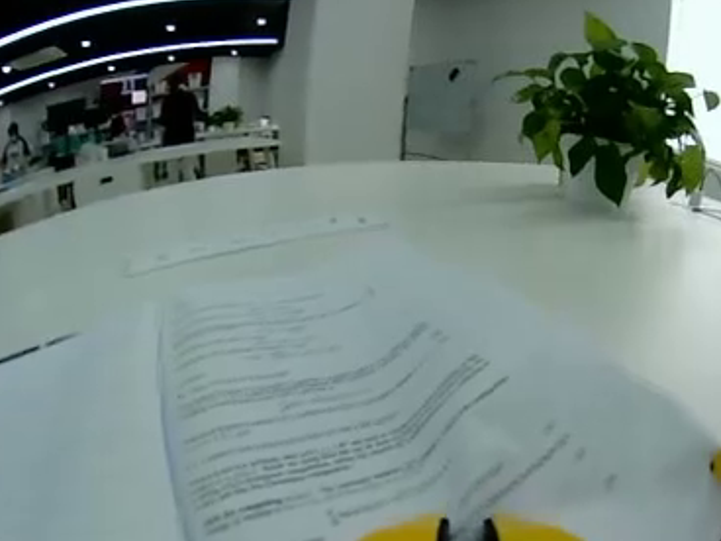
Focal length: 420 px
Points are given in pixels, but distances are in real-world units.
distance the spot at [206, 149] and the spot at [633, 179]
216.0 centimetres
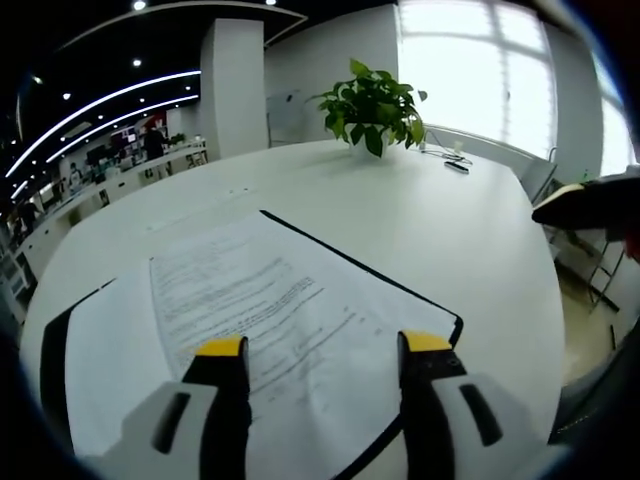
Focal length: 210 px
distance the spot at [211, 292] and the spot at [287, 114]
333.8 centimetres
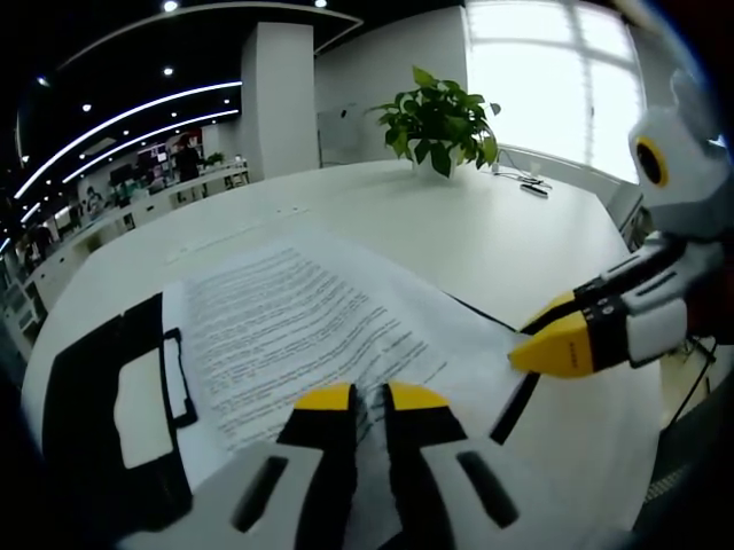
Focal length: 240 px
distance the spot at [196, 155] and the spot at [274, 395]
459.9 centimetres
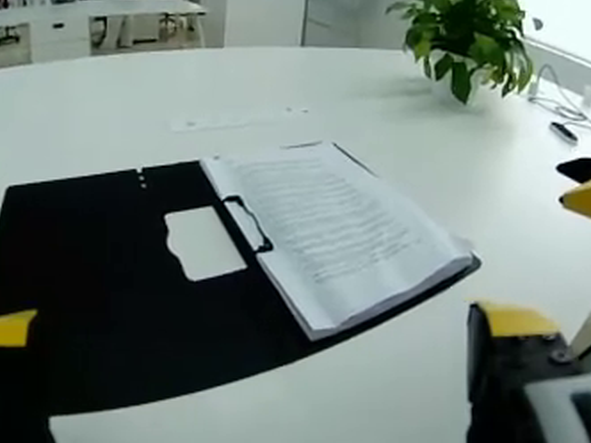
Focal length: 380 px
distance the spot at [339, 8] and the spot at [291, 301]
346.1 centimetres
